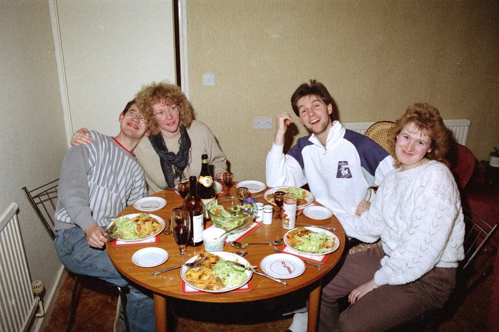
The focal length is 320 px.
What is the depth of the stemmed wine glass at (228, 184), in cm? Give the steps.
Opposite edges: (227, 171), (227, 196)
Physical span ≈ 16.7 cm
Span in pixels = 196 − 171 = 25 px
Distance = focal length × physical span ÷ span in pixels = 320 × 16.7 ÷ 25 = 213.8 cm
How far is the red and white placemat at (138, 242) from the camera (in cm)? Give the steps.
Opposite edges: (112, 244), (158, 239)
Physical span ≈ 23.4 cm
Span in pixels = √((158 − 112)² + (244 − 239)²) = 46 px
Distance = focal length × physical span ÷ span in pixels = 320 × 23.4 ÷ 46 = 162.8 cm
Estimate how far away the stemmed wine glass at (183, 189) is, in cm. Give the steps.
Opposite edges: (184, 181), (184, 198)
Physical span ≈ 11.1 cm
Span in pixels = 198 − 181 = 17 px
Distance = focal length × physical span ÷ span in pixels = 320 × 11.1 ÷ 17 = 208.9 cm
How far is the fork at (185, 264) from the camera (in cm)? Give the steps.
Opposite edges: (151, 274), (206, 257)
Physical span ≈ 24.6 cm
Span in pixels = √((206 − 151)² + (274 − 257)²) = 58 px
Distance = focal length × physical span ÷ span in pixels = 320 × 24.6 ÷ 58 = 135.7 cm
